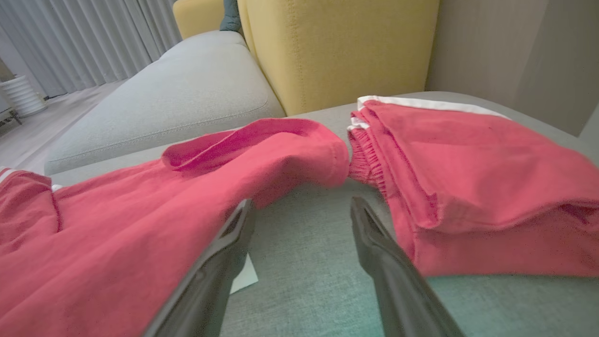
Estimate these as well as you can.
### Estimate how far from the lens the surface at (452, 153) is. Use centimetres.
14.8

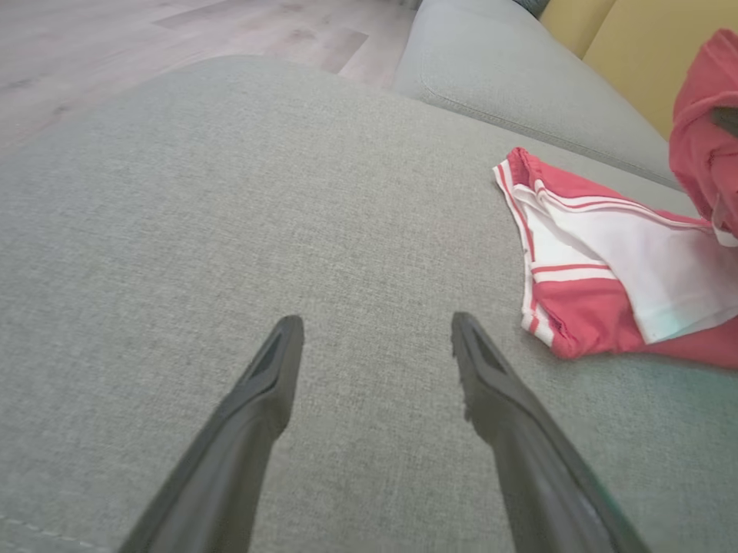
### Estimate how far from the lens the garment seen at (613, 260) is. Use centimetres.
21.7

